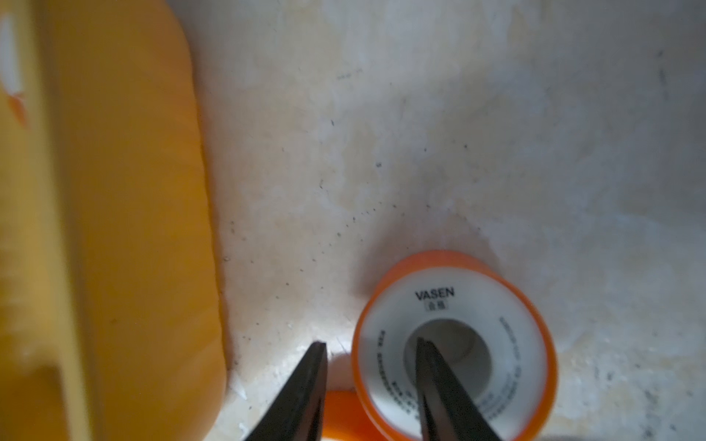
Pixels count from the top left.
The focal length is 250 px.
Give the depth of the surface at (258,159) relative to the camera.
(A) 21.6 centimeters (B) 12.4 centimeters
(B)
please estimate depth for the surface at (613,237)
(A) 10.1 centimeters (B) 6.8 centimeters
(A)
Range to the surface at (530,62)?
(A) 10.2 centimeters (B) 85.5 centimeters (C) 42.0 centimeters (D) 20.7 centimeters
(A)
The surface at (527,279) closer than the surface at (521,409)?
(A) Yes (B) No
(B)
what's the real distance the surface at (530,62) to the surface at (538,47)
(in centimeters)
0.6 centimeters
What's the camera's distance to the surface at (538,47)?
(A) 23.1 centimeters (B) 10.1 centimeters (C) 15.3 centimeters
(B)
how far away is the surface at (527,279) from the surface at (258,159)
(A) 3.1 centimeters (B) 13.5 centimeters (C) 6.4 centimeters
(B)
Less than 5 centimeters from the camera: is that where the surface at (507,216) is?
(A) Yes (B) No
(B)
